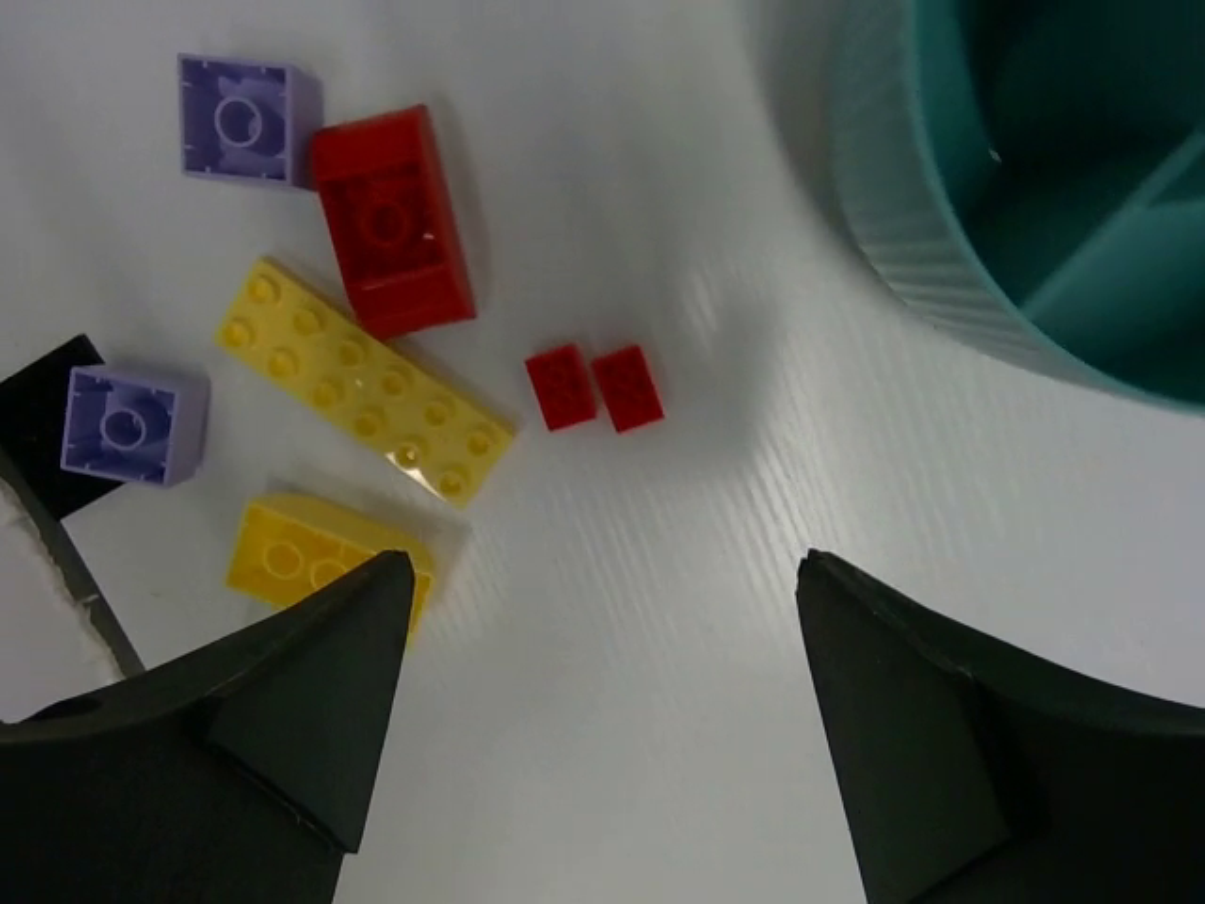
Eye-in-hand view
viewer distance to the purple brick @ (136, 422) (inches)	9.0
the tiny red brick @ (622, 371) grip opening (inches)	0.6
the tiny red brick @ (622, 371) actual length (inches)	0.9
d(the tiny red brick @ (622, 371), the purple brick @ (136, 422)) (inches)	6.0
